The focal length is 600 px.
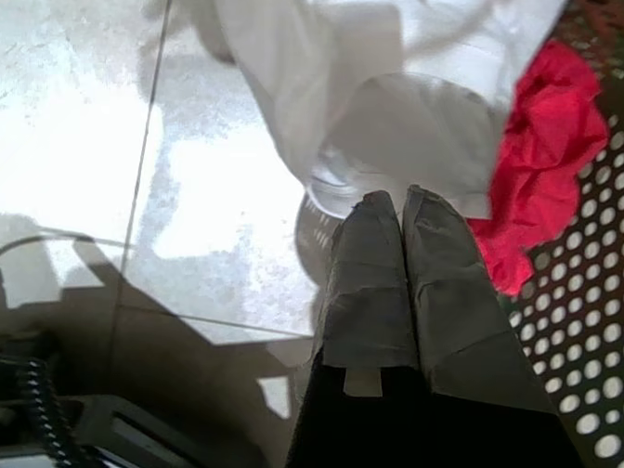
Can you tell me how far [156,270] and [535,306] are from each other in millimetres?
412

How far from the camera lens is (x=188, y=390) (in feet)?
2.40

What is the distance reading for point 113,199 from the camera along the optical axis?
63.4cm

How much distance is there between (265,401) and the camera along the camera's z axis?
74.7 cm

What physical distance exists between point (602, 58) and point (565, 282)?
0.22 m

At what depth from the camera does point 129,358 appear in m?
0.70

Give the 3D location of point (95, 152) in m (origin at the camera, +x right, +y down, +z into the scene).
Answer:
(-0.218, -0.082, 0.619)

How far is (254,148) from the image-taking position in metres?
0.63

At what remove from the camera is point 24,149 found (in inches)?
23.97

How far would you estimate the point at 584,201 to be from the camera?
60.2 cm

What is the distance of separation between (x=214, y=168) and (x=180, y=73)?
100mm

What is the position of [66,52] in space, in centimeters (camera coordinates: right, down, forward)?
(-23.5, -17.5, 58.8)

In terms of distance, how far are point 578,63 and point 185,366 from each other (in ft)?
1.77

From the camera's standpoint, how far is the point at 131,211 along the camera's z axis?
64.0 centimetres

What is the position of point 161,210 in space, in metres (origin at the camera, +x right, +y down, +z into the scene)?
(-0.158, -0.025, 0.643)

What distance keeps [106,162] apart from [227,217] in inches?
5.30

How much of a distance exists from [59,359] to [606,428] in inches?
21.55

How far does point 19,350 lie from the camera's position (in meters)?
0.59
